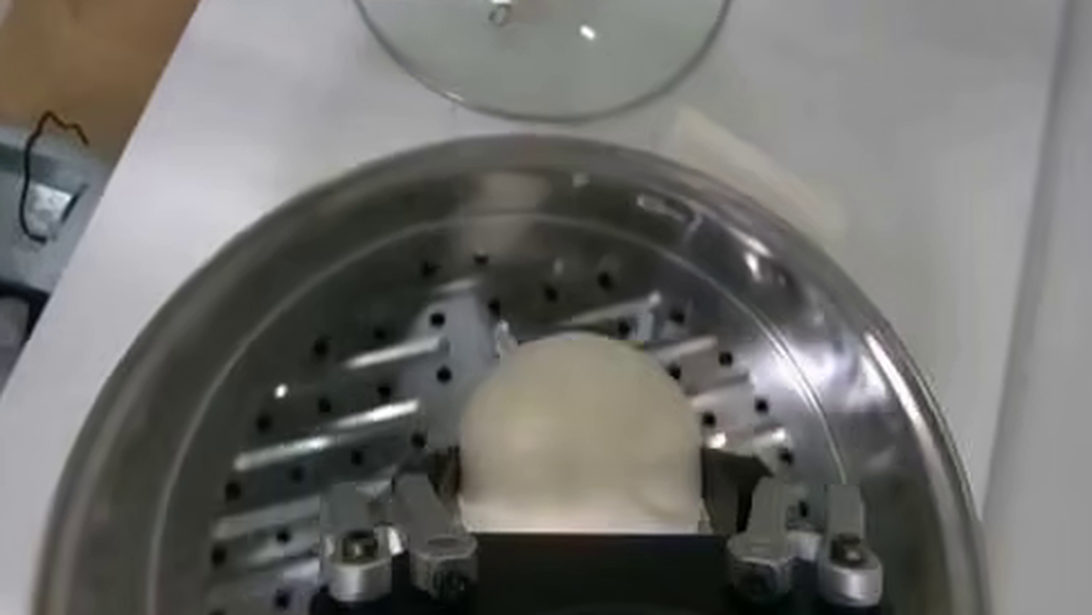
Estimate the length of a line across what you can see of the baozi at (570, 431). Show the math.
Actual size ≈ 7.6 cm
Edge pixels: (460, 431), (699, 431)
Apparent size = 699 - 460 = 239 px
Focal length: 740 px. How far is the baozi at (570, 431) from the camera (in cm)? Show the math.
Depth = focal length * actual size / apparent size = 740 * 7.6 / 239 = 23.5 cm
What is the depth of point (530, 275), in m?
0.319
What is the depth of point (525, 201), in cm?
30.0
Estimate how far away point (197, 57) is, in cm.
48.4
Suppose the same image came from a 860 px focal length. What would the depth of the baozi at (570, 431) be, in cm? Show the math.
Depth = focal length * actual size / apparent size = 860 * 7.6 / 239 = 27.3 cm
